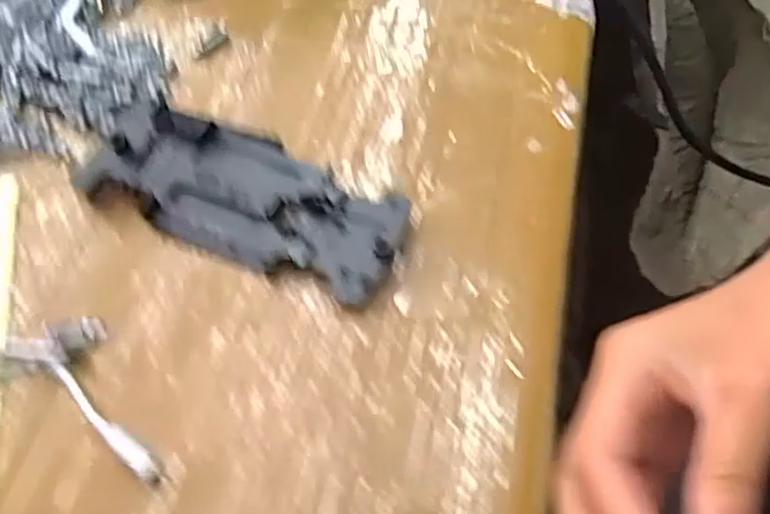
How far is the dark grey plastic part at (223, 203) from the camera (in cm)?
26.3
